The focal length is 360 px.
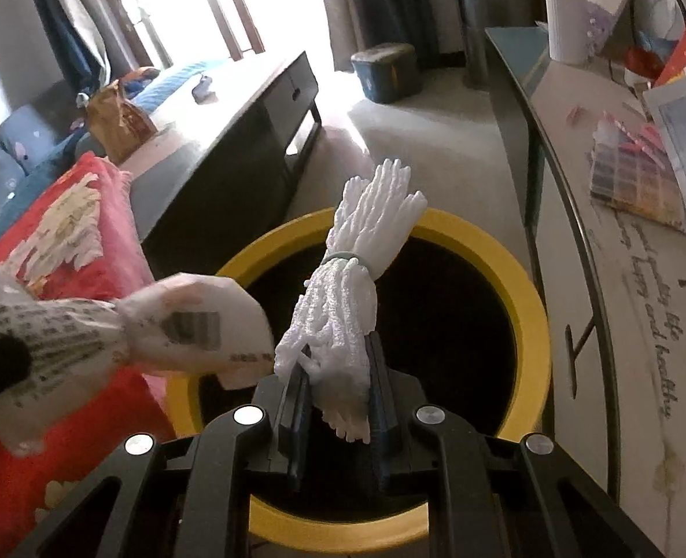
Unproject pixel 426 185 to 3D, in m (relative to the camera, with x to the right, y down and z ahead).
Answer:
(0.272, -0.301, 1.109)

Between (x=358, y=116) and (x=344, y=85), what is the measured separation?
1.464 feet

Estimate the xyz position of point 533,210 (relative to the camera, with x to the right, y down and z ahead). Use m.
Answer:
(0.382, -0.133, 0.635)

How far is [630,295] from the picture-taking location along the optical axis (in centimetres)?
25.4

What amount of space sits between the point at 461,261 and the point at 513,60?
695 millimetres

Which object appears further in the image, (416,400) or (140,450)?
(416,400)

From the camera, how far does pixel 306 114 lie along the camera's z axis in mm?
1386

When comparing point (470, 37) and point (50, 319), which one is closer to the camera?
point (50, 319)

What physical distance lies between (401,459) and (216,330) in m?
0.111

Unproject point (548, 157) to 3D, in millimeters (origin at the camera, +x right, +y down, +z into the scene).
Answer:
(310, -179, 450)

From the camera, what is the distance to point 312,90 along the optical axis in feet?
4.753

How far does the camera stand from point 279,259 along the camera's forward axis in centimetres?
31.3

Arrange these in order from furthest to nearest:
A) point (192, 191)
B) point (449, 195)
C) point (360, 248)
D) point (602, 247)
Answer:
point (449, 195)
point (192, 191)
point (602, 247)
point (360, 248)

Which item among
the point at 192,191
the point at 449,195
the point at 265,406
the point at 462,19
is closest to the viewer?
the point at 265,406

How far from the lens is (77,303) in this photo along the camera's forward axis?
0.115 m

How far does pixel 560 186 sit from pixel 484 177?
724 millimetres

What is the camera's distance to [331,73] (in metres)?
1.888

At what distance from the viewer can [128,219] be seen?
53.5cm

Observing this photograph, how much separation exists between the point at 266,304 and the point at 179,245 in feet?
1.471

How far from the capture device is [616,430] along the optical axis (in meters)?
0.195

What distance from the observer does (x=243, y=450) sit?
6.9cm

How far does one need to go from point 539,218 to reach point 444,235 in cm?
43.0

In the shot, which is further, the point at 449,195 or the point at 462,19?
the point at 462,19
